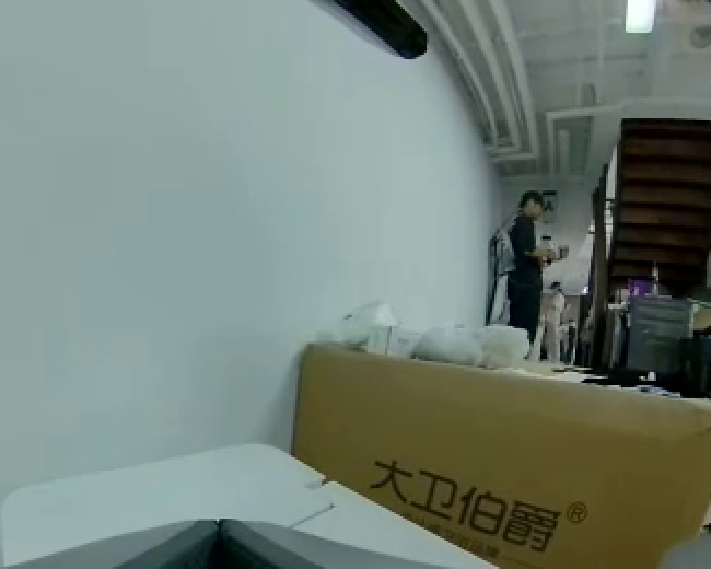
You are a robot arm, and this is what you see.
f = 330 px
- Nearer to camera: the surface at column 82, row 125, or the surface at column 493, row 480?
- the surface at column 82, row 125
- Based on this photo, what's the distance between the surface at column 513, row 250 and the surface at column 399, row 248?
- 2.257 m
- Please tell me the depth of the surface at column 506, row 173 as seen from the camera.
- 4.073 m
